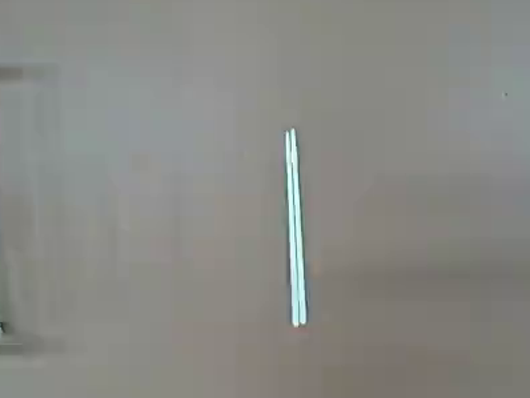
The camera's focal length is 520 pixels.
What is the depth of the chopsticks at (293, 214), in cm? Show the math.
Real size ≈ 23.1 cm
Endpoints: (289, 129), (300, 326)
Size in the image = sqrt((300 - 289)^2 + (326 - 129)^2) = 197 px
Distance from the camera = focal length * real size / size in the image = 520 * 23.1 / 197 = 61.0 cm
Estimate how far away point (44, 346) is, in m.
0.64
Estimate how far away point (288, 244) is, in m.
0.61
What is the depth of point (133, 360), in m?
0.64
